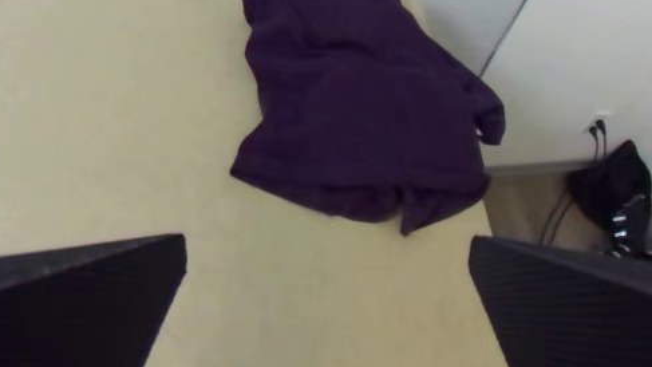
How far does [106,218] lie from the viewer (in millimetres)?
386

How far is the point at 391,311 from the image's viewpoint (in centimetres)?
39.4

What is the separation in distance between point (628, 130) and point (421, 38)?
126.6cm

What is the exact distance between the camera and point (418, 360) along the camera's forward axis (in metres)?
0.38

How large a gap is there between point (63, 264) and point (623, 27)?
1.14 metres

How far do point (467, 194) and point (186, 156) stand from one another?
0.28 m

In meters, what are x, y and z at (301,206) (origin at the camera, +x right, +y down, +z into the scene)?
(-0.022, 0.022, 0.427)

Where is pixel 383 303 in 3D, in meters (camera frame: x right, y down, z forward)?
(0.050, 0.107, 0.396)

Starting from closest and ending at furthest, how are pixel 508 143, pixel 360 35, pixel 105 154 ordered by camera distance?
pixel 105 154
pixel 360 35
pixel 508 143

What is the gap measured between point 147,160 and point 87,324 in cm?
37.9

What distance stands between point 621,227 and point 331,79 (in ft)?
4.79

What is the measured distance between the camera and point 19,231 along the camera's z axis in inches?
14.20

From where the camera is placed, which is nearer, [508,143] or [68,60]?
[68,60]

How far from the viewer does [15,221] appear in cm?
36.4

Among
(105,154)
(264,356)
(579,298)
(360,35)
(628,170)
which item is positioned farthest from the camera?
(628,170)

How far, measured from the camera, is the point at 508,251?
9.0 cm

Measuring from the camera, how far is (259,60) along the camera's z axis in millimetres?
463

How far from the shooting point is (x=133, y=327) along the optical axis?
3.26 inches

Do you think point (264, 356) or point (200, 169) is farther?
point (200, 169)

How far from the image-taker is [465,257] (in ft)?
1.41

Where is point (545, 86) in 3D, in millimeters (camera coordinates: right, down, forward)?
(547, -231, 1036)

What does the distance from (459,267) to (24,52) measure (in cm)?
54.0

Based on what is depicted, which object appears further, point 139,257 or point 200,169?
point 200,169
